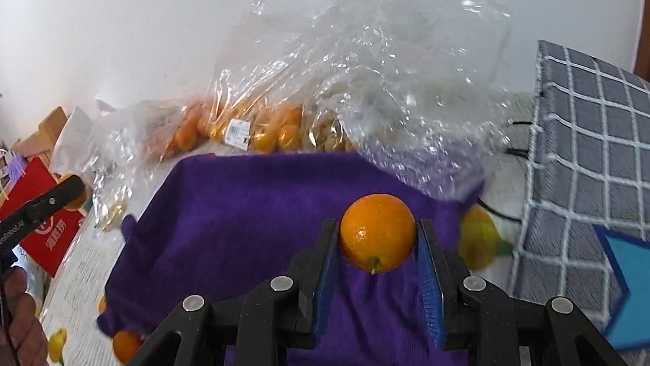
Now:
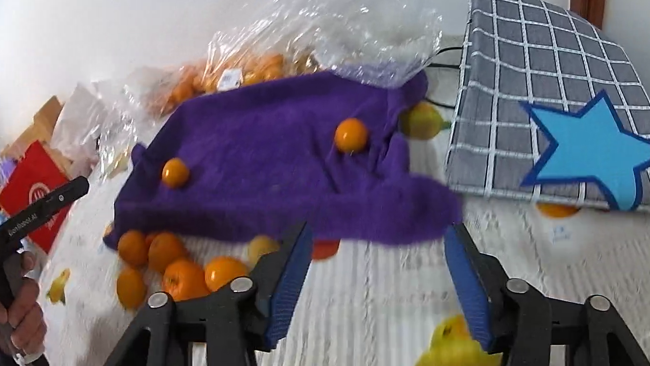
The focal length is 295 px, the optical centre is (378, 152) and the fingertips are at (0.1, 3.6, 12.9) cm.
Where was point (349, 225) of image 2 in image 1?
out of view
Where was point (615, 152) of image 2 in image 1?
out of view
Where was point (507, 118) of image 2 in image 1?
[580, 254]
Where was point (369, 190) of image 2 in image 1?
[404, 352]
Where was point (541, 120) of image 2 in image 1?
[616, 257]
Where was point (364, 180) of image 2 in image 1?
[400, 338]
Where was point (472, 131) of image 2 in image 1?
[538, 273]
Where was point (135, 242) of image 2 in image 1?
[129, 344]
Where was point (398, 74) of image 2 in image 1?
[452, 183]
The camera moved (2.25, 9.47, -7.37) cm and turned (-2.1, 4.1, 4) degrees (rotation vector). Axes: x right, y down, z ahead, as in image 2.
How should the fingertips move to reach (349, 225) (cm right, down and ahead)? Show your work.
Match in image 1: out of view, so can't triangulate
Estimated depth ≈ 21.5 cm
Right of the camera ≈ -2.1 cm
Down from the camera ≈ 5.5 cm
From the fingertips = (right, down, depth) − fingertips = (-2.1, 5.5, 21.5) − (0.1, 3.6, 12.9) = (-2.2, 1.9, 8.6) cm
If I closed now, would that point be between the fingertips? no
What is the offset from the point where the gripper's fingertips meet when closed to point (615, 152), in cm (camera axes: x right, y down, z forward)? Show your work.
Match in image 1: out of view, so can't triangulate
Estimated depth ≈ 20.6 cm
Right of the camera ≈ 21.8 cm
Down from the camera ≈ 0.0 cm
From the fingertips = (right, down, depth) − fingertips = (21.8, 0.0, 20.6) − (0.1, 3.6, 12.9) = (21.7, -3.6, 7.7) cm
If I closed now, would that point be between the fingertips? no
